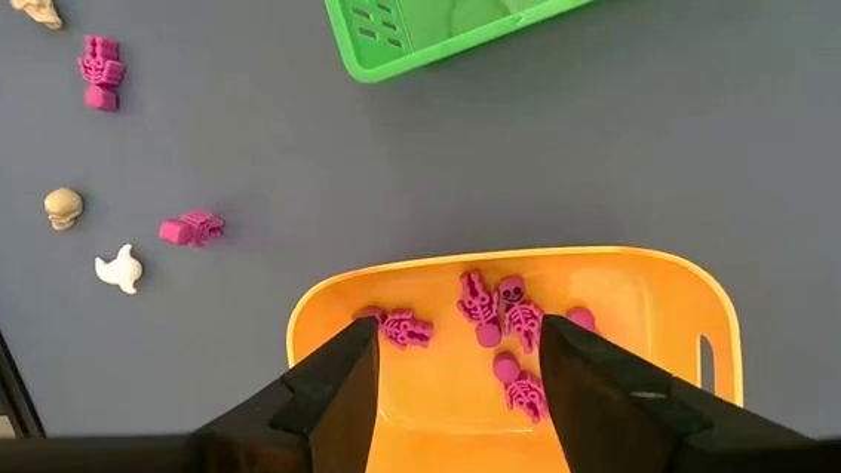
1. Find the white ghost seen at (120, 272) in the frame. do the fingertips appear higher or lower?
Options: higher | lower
lower
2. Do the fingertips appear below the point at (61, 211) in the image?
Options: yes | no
yes
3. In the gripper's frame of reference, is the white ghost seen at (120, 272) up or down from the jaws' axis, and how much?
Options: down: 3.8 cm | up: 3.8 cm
down: 3.8 cm
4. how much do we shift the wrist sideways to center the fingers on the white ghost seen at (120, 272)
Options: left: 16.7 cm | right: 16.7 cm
left: 16.7 cm
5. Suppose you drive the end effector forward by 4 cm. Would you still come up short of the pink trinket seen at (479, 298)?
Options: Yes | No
Yes
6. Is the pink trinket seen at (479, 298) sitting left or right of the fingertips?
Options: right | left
right
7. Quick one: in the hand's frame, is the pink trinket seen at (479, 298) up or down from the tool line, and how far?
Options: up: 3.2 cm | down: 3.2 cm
down: 3.2 cm
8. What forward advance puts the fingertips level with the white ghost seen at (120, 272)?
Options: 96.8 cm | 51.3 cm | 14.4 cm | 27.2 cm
14.4 cm
